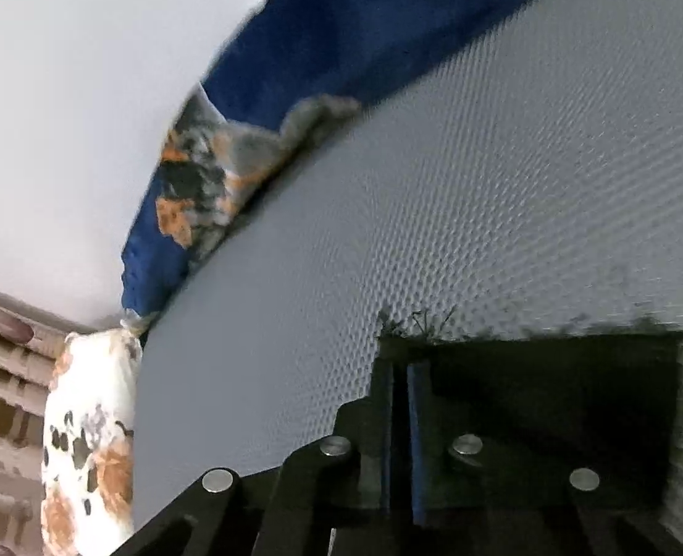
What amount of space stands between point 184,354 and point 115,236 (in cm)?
31.5

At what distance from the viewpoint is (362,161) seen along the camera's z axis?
0.854 feet

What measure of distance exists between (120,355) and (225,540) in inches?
30.81

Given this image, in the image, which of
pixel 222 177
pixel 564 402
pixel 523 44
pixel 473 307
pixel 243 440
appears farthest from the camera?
pixel 222 177

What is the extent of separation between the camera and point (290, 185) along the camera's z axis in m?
0.349

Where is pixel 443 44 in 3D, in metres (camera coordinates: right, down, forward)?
(0.063, -0.157, 0.213)

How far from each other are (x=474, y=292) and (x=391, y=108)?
16.6cm

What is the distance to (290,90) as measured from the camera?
10.35 inches

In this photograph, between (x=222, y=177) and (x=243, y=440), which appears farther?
(x=222, y=177)

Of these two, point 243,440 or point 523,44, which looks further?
point 243,440

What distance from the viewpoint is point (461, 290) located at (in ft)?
0.517

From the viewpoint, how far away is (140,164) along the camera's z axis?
46.2 cm

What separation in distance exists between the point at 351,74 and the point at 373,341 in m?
0.184

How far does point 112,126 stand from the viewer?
1.322 feet

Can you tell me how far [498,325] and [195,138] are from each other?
0.325 meters

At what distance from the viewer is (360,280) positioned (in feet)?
0.709

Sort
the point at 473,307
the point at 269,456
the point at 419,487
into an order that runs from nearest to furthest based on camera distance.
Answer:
the point at 419,487 < the point at 473,307 < the point at 269,456

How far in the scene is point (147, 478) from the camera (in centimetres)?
48.8

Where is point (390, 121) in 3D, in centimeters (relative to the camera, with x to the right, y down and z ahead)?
(3.2, -11.0, 25.0)

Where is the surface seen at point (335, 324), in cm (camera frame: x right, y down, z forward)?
(-0.4, 2.7, 22.2)

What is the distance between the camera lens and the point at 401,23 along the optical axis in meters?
0.209

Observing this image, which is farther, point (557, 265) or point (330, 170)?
point (330, 170)

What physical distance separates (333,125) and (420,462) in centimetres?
28.5
